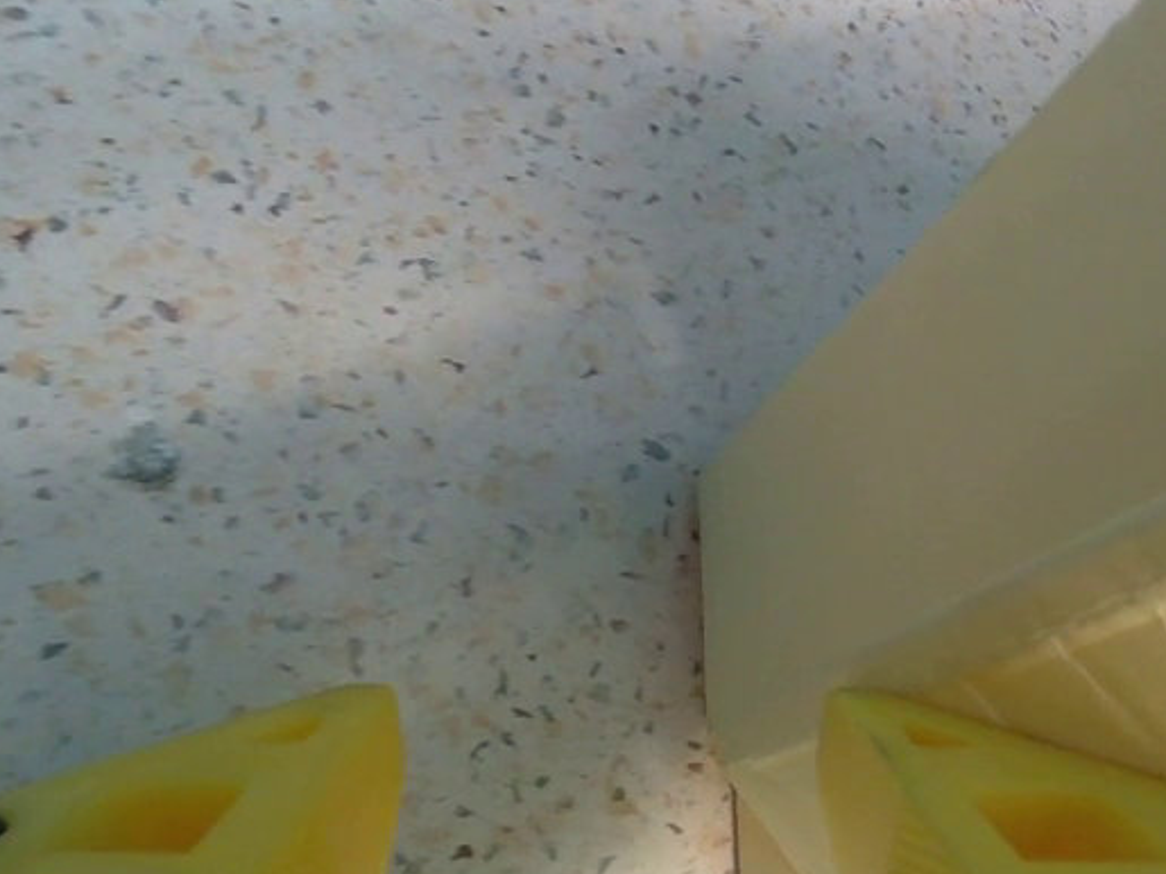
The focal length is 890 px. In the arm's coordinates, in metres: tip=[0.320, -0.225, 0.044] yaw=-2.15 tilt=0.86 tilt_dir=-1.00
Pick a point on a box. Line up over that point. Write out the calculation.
Box: pixel (1051, 365)
Going straight down, the gripper lands at: (510, 719)
Gap right in the image: about 0.020 m
Gap up in the image: about 0.030 m
Image right, in the arm's axes = (cos(yaw), sin(yaw)) = (cos(-2.15), sin(-2.15)) = (-0.547, -0.837)
Image up, in the arm's axes = (-sin(yaw), cos(yaw)) = (0.837, -0.547)
Move = gap right * image right + gap up * image up = 0.020 * (-0.547, -0.837) + 0.030 * (0.837, -0.547) = (0.014, -0.033) m
Target = tip + move = (0.320, -0.225) + (0.014, -0.033) = (0.334, -0.258) m
Length of the move = sqrt(0.014^2 + (-0.033)^2) = 0.036 m
Lined up before the move (within 0.02 m)? 0.036 >= 0.02, so no
